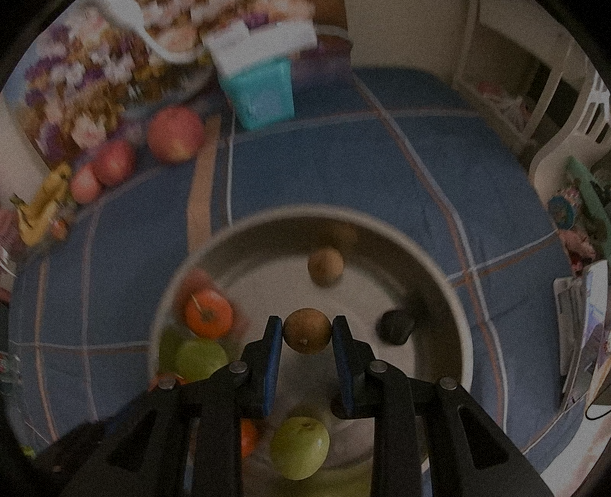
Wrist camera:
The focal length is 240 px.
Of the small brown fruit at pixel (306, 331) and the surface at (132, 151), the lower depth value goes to the small brown fruit at pixel (306, 331).
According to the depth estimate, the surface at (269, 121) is 247 mm from the camera.
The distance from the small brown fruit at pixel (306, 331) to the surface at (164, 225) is 189 mm.
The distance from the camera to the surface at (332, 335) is 114 mm.
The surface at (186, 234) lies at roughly 201 mm from the camera.
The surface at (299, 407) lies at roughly 147 mm from the camera.
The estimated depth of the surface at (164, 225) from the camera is 210 mm.
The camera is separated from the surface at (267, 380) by 74 mm.
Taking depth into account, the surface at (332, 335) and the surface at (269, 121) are 253 mm apart.
